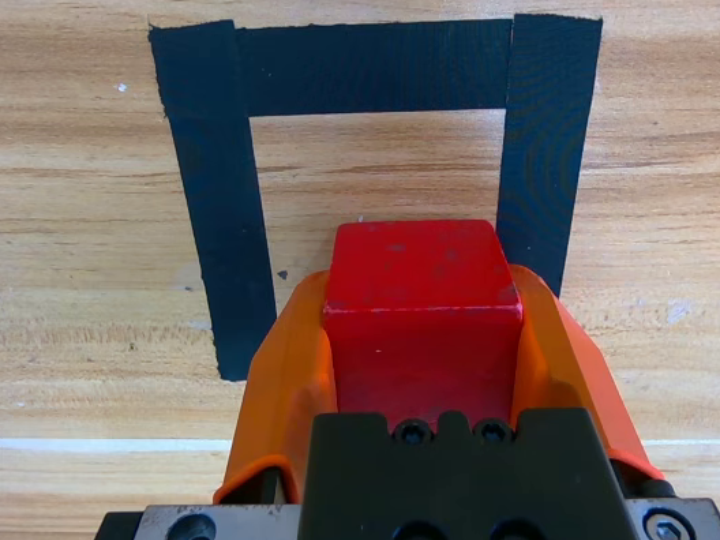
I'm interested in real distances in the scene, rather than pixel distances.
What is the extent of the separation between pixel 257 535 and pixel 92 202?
0.106 meters

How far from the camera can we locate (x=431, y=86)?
125 mm

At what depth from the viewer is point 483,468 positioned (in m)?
0.070

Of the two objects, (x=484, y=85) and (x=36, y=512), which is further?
(x=36, y=512)

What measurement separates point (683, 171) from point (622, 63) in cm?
3.3

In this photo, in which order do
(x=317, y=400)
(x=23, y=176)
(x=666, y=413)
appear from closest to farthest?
(x=317, y=400), (x=23, y=176), (x=666, y=413)

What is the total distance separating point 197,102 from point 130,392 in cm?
10.0

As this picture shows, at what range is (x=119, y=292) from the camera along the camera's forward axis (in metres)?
0.159

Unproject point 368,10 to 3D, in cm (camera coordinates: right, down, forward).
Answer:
(0.2, -5.8, 11.8)

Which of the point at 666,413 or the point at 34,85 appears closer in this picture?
the point at 34,85

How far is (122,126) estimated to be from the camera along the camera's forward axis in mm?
134

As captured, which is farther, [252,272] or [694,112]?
[252,272]

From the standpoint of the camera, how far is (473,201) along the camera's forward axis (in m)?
0.138

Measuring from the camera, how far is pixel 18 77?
0.427ft

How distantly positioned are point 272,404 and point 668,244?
11.3 cm

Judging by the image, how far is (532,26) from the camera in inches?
4.60

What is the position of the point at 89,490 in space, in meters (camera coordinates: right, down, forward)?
(-0.100, 0.082, 0.203)

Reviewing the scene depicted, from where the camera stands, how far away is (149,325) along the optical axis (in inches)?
6.45

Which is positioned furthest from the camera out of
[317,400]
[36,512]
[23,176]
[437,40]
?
[36,512]

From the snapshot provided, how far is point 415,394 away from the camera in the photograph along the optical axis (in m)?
0.118

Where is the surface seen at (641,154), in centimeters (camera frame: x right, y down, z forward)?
(7.0, -2.9, 12.9)

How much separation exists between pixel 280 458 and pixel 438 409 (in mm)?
47
